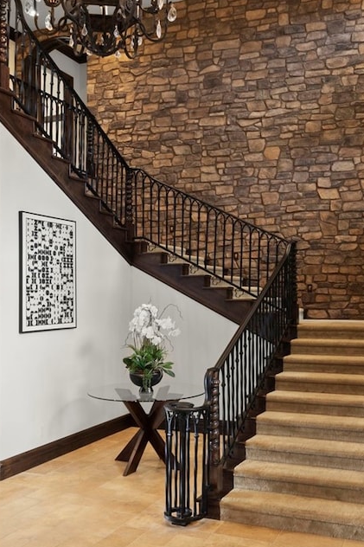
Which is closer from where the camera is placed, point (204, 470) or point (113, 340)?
point (204, 470)

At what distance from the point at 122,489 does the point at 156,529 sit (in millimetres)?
858

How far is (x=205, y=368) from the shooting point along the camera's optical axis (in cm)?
652

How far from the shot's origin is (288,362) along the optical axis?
5370 millimetres

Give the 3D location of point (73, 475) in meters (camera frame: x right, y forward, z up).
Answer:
(-0.93, 5.03, -1.74)

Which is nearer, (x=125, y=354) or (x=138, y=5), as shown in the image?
(x=138, y=5)

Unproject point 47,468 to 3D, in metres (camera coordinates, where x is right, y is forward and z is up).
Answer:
(-1.20, 5.22, -1.74)

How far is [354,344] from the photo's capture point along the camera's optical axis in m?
5.40

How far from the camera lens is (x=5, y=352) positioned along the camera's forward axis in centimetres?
502

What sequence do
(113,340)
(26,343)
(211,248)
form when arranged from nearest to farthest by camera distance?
(26,343) → (113,340) → (211,248)

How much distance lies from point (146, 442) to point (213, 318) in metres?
1.78

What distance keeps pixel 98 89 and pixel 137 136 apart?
1.05 meters

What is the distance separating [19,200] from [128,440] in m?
2.77

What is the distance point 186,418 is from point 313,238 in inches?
159

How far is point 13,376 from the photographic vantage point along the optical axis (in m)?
5.10

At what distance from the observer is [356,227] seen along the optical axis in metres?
7.17

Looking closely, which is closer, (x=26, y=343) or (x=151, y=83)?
(x=26, y=343)

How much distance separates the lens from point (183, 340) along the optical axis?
662 cm

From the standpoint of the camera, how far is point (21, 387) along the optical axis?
518 cm

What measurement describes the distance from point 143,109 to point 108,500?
5845 mm

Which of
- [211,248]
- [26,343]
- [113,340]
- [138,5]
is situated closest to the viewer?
[138,5]

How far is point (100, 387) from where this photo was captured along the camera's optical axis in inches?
224

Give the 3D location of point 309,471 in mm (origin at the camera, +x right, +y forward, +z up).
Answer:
(924, 4143, -1437)
